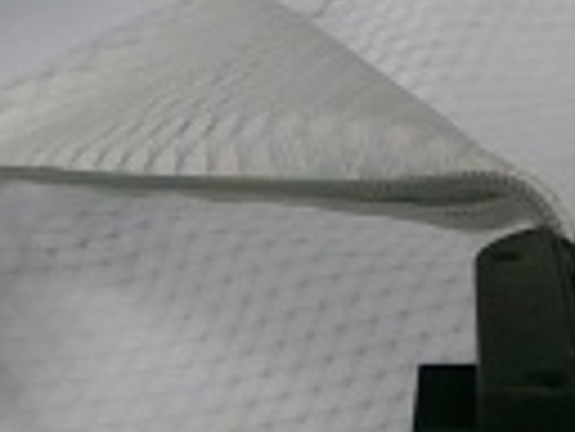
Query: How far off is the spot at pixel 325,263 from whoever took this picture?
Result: Around 23.2 cm.
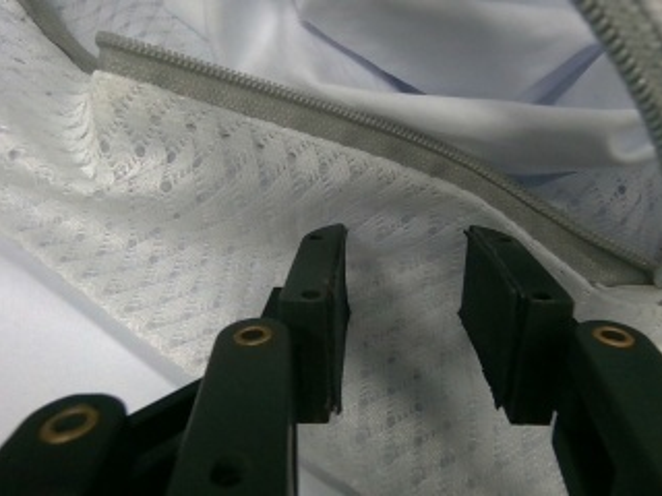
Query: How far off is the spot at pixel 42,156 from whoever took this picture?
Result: Around 10.7 cm.
